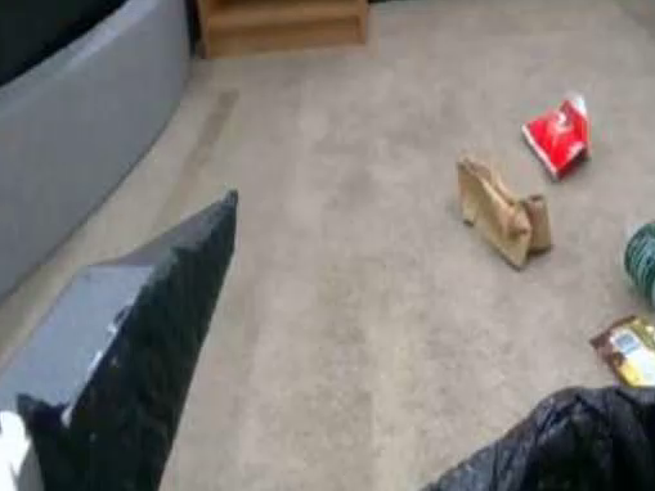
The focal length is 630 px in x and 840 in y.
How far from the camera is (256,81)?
143.7 centimetres

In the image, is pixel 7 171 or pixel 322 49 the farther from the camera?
pixel 322 49

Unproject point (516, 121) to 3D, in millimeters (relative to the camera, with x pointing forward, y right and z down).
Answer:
(1119, 351, -172)

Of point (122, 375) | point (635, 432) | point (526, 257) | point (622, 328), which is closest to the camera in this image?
point (122, 375)

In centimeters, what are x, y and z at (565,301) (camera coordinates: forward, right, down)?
(73.1, 29.1, 5.1)

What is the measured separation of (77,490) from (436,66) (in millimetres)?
1357

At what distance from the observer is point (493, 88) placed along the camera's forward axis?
1244mm

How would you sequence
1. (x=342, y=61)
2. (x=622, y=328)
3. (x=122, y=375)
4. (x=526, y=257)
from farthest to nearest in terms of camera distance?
(x=342, y=61) > (x=526, y=257) > (x=622, y=328) > (x=122, y=375)

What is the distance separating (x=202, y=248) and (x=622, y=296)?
0.706m

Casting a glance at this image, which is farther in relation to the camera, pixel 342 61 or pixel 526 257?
pixel 342 61

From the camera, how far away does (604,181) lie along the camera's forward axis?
92.6cm

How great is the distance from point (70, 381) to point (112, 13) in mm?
1247

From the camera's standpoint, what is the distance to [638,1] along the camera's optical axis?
5.145ft

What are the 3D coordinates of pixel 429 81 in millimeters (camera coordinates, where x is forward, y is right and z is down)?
(1308, 218, -260)

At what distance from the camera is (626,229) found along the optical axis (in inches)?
32.48

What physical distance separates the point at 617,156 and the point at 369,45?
72.1cm

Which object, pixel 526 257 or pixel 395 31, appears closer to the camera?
pixel 526 257

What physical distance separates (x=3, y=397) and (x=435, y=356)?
63.0 cm

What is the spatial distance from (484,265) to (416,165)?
265 mm

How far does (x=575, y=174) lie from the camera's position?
3.117 ft

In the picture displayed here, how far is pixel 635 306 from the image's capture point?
2.321ft

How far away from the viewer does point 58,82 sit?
3.230 ft

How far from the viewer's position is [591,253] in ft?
2.599
